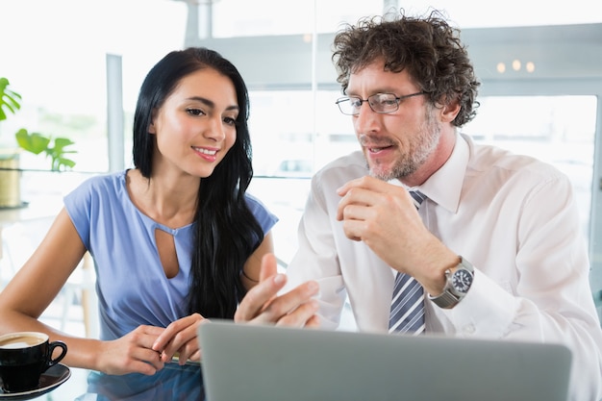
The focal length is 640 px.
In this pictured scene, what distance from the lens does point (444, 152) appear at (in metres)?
1.71

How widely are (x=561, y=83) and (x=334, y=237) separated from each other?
1841 mm

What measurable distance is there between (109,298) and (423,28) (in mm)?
1186

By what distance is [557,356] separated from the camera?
2.36 feet

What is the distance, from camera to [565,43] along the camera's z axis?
9.96ft

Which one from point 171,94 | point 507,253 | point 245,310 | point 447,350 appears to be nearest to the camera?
point 447,350

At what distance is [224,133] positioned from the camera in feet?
6.16

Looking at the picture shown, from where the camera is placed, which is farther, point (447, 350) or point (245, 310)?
point (245, 310)

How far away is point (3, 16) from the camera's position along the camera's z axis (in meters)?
3.76

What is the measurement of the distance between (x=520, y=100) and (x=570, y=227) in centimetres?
177

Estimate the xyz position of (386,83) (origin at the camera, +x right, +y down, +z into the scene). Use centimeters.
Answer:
(22, -30, 166)

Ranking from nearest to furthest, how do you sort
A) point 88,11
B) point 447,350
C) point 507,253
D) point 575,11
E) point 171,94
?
point 447,350
point 507,253
point 171,94
point 575,11
point 88,11

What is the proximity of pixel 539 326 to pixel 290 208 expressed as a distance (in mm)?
2191

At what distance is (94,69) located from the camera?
3.65 m

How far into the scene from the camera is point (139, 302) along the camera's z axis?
1812 millimetres

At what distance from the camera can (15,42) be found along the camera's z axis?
12.3 ft

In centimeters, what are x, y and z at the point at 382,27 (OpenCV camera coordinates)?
(23, -49, 180)

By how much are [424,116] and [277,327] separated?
1058mm

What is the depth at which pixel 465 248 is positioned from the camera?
1.60 metres

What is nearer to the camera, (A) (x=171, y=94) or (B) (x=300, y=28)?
(A) (x=171, y=94)

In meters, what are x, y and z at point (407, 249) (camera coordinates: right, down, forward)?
(0.21, 0.10, 1.26)

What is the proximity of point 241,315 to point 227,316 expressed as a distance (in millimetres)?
712

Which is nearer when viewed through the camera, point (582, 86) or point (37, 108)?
point (582, 86)
